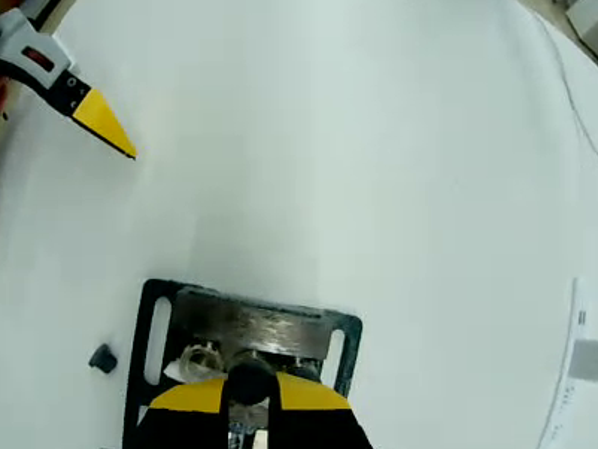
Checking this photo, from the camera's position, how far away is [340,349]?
18.1cm

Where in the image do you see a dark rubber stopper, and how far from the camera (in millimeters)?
[251, 379], 106 millimeters

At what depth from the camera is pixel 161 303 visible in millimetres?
173

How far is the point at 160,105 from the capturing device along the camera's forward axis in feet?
0.658

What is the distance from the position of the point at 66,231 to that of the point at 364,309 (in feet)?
0.676

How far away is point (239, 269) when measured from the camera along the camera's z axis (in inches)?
7.37

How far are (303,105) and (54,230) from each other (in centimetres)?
20.0

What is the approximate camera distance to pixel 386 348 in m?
0.192

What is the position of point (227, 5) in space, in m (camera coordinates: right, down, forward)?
(-0.055, -0.199, 0.230)

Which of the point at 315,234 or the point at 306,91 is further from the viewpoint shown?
the point at 306,91

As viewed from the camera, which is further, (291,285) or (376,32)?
(376,32)

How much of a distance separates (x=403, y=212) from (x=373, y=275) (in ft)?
0.160

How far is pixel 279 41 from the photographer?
0.228 meters

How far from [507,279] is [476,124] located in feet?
0.439

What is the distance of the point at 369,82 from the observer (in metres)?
0.231

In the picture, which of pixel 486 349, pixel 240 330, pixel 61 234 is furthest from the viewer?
pixel 486 349

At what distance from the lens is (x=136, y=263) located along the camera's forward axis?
177 mm

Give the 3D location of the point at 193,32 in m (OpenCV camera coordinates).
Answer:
(-0.082, -0.163, 0.219)
